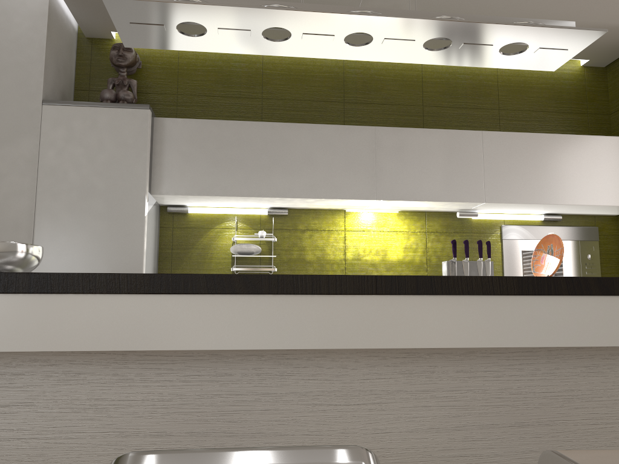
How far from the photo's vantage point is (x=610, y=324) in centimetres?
152

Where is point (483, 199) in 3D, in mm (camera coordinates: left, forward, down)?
(-1005, 3100, -190)

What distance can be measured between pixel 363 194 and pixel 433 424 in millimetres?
1606

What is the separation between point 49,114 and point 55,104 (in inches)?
2.3

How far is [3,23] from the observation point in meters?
2.76

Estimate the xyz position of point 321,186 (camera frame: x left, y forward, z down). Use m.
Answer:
(-0.07, 2.99, -0.25)

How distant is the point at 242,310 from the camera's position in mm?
1400

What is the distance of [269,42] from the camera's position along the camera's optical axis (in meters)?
1.93

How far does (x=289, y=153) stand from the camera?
9.83 feet

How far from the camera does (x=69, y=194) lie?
2.70 metres

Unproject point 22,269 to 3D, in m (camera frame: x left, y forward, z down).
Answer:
(0.87, 1.63, 0.11)

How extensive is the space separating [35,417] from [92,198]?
1.43 metres

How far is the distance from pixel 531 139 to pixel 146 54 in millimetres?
2391

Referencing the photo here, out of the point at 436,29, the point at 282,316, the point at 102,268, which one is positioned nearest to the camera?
the point at 282,316

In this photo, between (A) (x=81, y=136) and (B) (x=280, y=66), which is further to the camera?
(B) (x=280, y=66)

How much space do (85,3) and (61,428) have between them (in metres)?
2.34

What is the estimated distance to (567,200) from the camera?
3162 mm

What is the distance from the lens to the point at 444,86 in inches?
139

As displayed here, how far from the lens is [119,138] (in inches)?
109

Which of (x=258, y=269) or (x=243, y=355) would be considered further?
(x=258, y=269)

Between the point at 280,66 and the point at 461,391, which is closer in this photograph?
the point at 461,391

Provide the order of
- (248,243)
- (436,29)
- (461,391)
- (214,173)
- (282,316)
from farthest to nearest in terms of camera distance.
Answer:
1. (248,243)
2. (214,173)
3. (436,29)
4. (461,391)
5. (282,316)

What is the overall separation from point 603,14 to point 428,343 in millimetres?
2558
